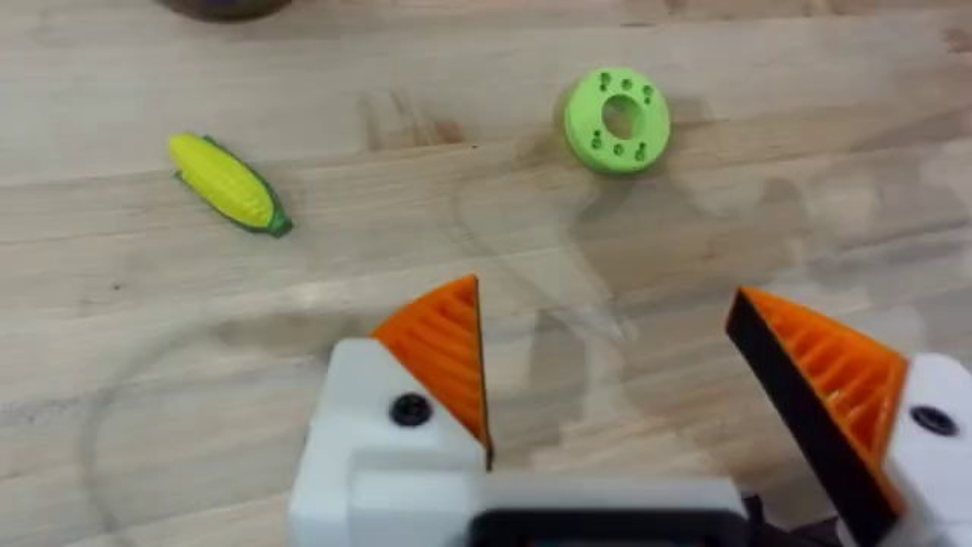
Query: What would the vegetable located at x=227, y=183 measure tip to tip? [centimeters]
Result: about 9.7 cm
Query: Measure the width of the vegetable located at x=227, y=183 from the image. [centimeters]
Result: about 3.6 cm
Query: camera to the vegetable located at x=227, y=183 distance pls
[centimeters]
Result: about 36.2 cm
